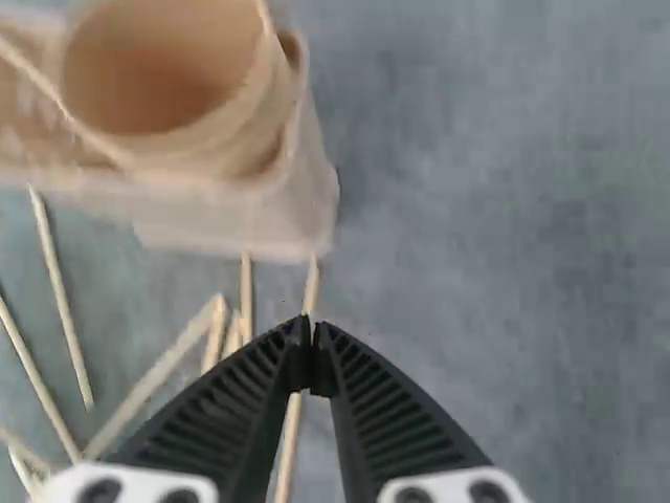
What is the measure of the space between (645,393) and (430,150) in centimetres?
20.7

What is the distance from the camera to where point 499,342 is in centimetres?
30.5

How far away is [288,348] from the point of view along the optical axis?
113 mm

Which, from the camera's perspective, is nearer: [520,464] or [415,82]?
[520,464]

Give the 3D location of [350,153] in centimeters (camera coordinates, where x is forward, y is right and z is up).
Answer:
(34.1, 0.4, 7.1)

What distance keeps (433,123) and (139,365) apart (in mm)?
266

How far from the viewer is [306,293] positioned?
323 mm

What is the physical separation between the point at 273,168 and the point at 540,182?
8.19 inches

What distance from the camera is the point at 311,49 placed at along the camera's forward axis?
36.2 centimetres

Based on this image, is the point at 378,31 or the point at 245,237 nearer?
the point at 245,237

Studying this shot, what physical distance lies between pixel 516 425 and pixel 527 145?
18.6 cm

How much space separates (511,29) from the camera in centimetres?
34.7

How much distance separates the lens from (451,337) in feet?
1.013

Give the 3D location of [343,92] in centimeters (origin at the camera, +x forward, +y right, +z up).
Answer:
(35.2, -0.1, 11.9)

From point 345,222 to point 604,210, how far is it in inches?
6.78

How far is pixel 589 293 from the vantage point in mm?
305

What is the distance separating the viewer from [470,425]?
300 mm

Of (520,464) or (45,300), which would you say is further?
(45,300)

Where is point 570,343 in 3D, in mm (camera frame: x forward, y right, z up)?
(301, 143, -58)

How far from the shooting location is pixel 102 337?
332 millimetres

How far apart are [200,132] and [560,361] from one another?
25.5 cm
